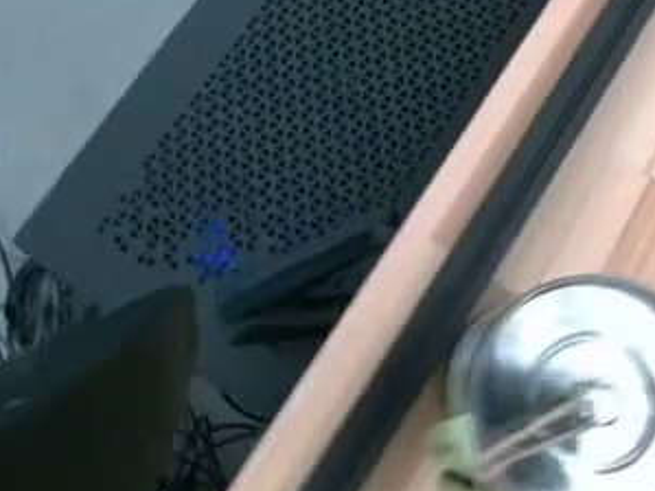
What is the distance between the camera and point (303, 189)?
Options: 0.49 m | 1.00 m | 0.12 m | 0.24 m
0.49 m
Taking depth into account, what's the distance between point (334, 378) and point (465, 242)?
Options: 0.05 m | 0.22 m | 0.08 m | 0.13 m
0.08 m
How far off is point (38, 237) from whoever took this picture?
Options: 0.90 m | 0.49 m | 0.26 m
0.49 m
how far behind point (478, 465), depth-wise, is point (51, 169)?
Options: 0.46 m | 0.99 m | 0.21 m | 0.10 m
0.99 m
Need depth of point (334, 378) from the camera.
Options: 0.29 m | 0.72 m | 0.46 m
0.29 m
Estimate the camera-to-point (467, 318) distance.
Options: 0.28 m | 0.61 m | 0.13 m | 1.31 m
0.28 m
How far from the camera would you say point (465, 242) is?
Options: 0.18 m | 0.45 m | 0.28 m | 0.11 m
0.28 m
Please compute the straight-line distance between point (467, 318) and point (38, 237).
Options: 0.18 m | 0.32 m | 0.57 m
0.32 m
